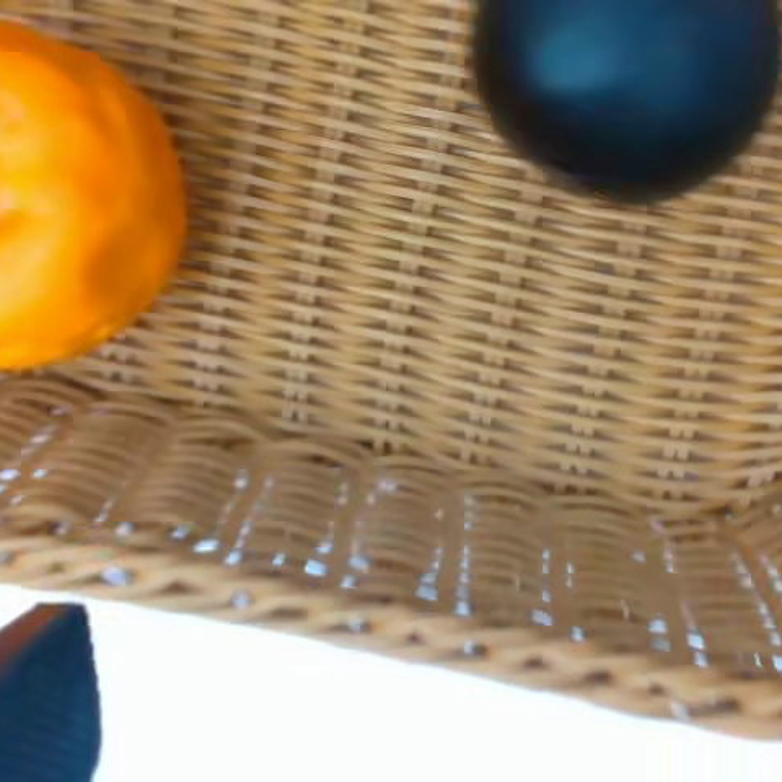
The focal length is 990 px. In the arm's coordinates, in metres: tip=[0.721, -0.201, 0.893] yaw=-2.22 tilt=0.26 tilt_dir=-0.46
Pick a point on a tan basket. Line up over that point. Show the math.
Tan basket: pixel (455, 411)
Going straight down, the gripper lands at: (460, 429)
Error right in the picture ≈ -0.002 m
Error up in the picture ≈ 0.005 m
Picture right, in the arm's axes = (cos(yaw), sin(yaw)) = (cos(-2.22), sin(-2.22)) = (-0.605, -0.797)
Picture up, in the arm's axes = (-sin(yaw), cos(yaw)) = (0.797, -0.605)
Move = error right × picture right + error up × picture up = -0.002 × (-0.605, -0.797) + 0.005 × (0.797, -0.605) = (0.005, -0.001) m
Goal = tip + move = (0.721, -0.201) + (0.005, -0.001) = (0.726, -0.202) m
Length of the move = √(0.005² + (-0.001)²) = 0.005 m
Lined up before the move (within 0.02 m)? 0.005 < 0.02, so yes
